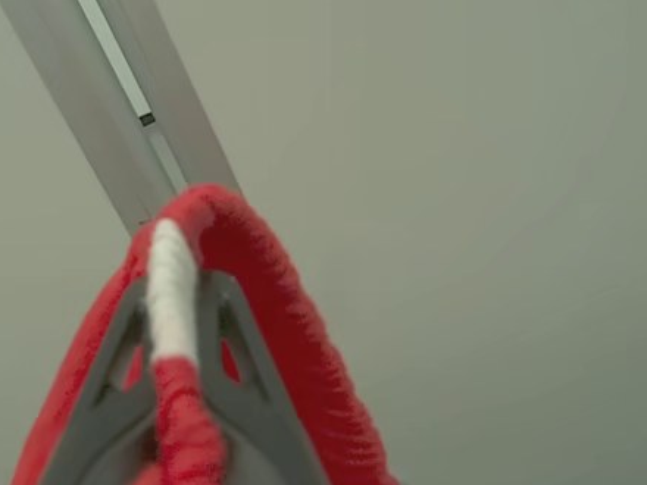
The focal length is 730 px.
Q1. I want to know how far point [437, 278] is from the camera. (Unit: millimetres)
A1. 469

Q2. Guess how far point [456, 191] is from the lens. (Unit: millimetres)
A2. 442

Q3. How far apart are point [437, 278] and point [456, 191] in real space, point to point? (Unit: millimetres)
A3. 58

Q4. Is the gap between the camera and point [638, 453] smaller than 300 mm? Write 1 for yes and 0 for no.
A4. 0

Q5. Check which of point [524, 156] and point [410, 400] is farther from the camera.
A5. point [410, 400]

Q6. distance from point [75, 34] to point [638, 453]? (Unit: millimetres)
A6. 447

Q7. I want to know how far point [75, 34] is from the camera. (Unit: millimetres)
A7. 390

